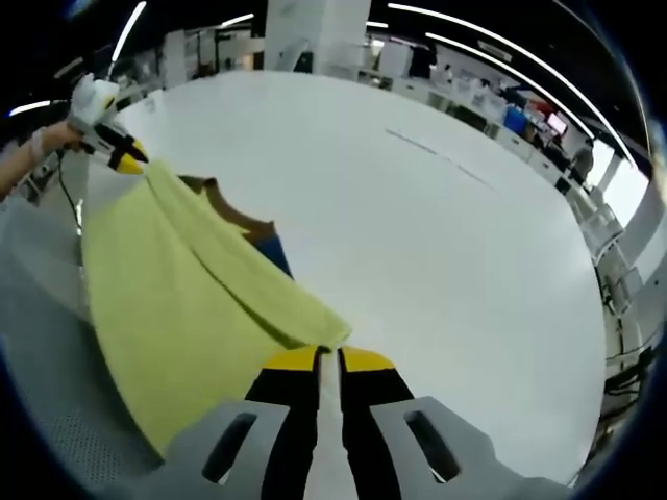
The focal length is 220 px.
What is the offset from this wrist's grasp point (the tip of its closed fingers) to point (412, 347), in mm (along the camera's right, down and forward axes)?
(53, 20, 24)

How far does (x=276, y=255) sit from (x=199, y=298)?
0.249 feet

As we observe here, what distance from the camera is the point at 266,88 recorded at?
66.6cm

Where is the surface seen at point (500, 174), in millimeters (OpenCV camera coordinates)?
(445, -198, 422)

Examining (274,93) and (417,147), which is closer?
(417,147)

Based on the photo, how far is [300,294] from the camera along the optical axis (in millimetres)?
163

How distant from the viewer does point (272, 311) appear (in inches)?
6.03

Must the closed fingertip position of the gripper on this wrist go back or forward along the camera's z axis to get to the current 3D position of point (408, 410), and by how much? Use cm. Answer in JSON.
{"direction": "back", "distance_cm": 7.4}

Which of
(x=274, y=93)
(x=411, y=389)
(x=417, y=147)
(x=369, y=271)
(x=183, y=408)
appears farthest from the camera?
(x=274, y=93)

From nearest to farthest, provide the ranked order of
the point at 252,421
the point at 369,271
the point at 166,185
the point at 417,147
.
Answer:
1. the point at 252,421
2. the point at 369,271
3. the point at 166,185
4. the point at 417,147

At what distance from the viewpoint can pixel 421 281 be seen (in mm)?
192

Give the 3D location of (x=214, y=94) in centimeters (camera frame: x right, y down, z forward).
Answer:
(-45.6, -61.9, 62.2)

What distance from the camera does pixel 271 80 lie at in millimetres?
791

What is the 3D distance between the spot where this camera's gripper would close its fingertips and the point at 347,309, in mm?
41

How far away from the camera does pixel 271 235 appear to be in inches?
7.90

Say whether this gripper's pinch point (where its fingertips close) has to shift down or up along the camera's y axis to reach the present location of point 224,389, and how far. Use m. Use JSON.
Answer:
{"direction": "down", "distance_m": 0.035}

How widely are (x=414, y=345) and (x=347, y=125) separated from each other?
43.7cm

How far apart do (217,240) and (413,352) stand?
196 millimetres

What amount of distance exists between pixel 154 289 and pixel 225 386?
10.6cm

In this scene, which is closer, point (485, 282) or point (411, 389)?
point (411, 389)

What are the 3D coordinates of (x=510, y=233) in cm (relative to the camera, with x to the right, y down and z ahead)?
(28.7, -2.7, 26.5)

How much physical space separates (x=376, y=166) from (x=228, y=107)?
1.559 ft

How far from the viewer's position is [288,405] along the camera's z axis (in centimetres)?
6.0

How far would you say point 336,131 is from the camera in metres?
0.387

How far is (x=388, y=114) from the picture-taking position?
542 mm

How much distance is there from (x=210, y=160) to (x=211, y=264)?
206mm
